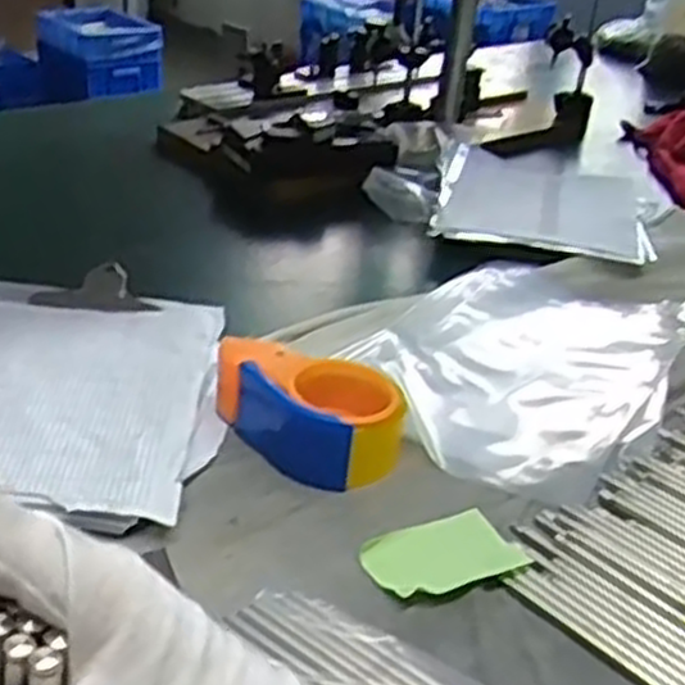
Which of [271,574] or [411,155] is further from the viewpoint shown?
[411,155]

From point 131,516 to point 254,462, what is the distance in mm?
128

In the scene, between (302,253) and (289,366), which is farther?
(302,253)

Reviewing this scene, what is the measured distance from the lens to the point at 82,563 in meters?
0.228

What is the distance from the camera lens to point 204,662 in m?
0.230

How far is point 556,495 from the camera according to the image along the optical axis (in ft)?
2.252

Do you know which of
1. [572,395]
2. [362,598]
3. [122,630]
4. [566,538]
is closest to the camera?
[122,630]

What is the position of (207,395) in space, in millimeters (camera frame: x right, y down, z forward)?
(-105, 41, 750)

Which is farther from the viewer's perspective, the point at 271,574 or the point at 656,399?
the point at 656,399

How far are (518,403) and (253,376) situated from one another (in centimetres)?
24.8

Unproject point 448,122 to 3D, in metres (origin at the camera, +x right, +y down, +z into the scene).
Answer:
(0.146, -0.304, 1.390)

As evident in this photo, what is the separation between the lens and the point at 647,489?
693 millimetres

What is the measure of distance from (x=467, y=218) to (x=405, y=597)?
24.17 inches

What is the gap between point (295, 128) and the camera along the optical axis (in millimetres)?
1229

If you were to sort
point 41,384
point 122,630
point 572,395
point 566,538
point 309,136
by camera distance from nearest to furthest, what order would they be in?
point 122,630, point 566,538, point 41,384, point 572,395, point 309,136

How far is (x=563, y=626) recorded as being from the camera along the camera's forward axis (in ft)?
1.898

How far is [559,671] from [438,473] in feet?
0.620

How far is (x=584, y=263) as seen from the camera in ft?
3.496

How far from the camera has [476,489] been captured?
2.243ft

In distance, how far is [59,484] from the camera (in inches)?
24.32

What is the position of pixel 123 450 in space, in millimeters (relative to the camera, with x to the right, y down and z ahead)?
(-148, 73, 654)

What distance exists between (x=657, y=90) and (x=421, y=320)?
1.390m

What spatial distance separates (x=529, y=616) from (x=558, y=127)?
3.918 ft
